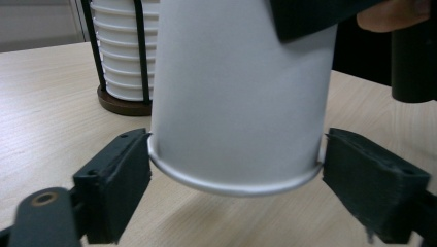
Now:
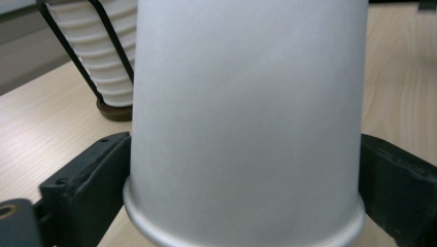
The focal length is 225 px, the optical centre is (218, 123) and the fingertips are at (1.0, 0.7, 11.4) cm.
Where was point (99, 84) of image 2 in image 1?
[107, 72]
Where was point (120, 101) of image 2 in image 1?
[123, 94]
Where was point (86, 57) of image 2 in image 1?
[105, 42]
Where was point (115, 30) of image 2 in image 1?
[145, 29]
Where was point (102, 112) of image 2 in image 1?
[100, 99]
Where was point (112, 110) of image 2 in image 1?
[112, 100]
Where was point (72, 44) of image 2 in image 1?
[96, 28]
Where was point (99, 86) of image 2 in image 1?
[107, 74]
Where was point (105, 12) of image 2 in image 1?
[142, 9]
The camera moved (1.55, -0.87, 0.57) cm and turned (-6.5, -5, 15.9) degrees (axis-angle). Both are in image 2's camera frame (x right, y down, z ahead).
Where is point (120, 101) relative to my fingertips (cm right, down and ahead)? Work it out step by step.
Same point in image 1: (123, 94)
Lens distortion: small
Corrected for the turn = (123, 94) rotated by (6.5, 5, -15.9) degrees = (136, 94)
Parallax in x = 136 - 120 = 16 px
Pixels from centre = 136 - 218 = -82 px
Depth = (focal length * move right - pixels from centre * move ahead) / parallax = (225 * 1.55 - (-82) * 0.57) / 16 = (348.75 - (-46.74)) / 16 = 395.49 / 16 = 24.7 cm
Right of the camera: about -11.0 cm
Down from the camera: about -2.5 cm
From the fingertips = (right, down, depth) - fingertips = (-11.0, -2.5, 24.7) - (1.0, 0.7, 11.4) = (-12.0, -3.2, 13.3) cm
Is that point where the fingertips would close? no
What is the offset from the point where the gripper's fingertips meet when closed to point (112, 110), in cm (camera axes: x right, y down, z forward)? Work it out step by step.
Same point in image 1: (112, 100)
Lens distortion: small
Corrected for the turn = (112, 100) rotated by (6.5, 5, -15.9) degrees = (128, 102)
Parallax in x = 128 - 112 = 16 px
Pixels from centre = 128 - 218 = -90 px
Depth = (focal length * move right - pixels from centre * move ahead) / parallax = (225 * 1.55 - (-90) * 0.57) / 16 = (348.75 - (-51.3)) / 16 = 400.05 / 16 = 25.0 cm
Right of the camera = (x - centre x) * depth / focal length = (112 - 218) * 25.0 / 225 = -11.8 cm
Down from the camera = (y - centre y) * depth / focal length = (110 - 123) * 25.0 / 225 = -1.4 cm
From the fingertips = (right, down, depth) - fingertips = (-11.8, -1.4, 25.0) - (1.0, 0.7, 11.4) = (-12.8, -2.1, 13.6) cm
Is that point where the fingertips would close? no
